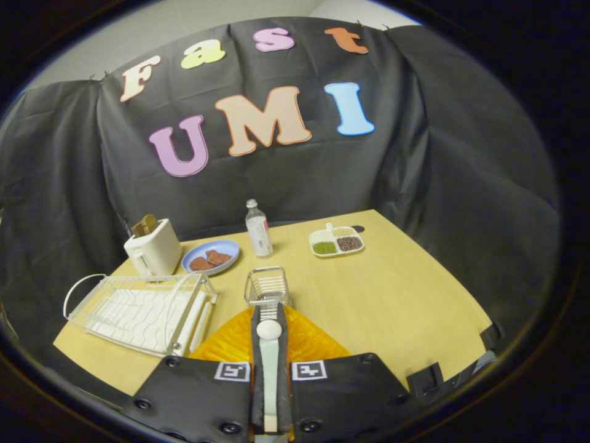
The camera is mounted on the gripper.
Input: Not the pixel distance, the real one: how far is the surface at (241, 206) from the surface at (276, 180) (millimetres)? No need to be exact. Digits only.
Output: 201
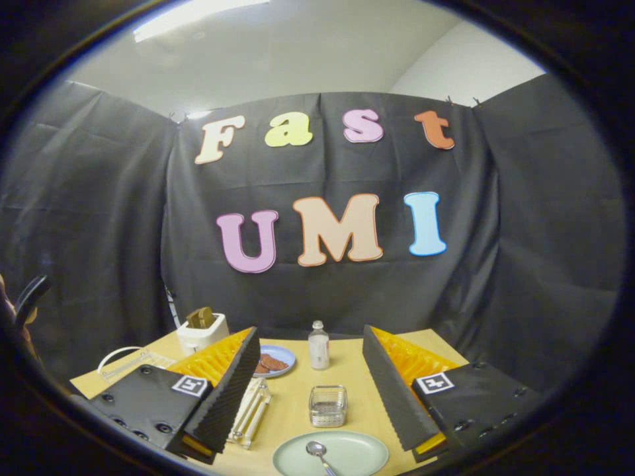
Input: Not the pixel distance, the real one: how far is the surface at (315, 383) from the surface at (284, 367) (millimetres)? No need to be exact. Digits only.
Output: 111
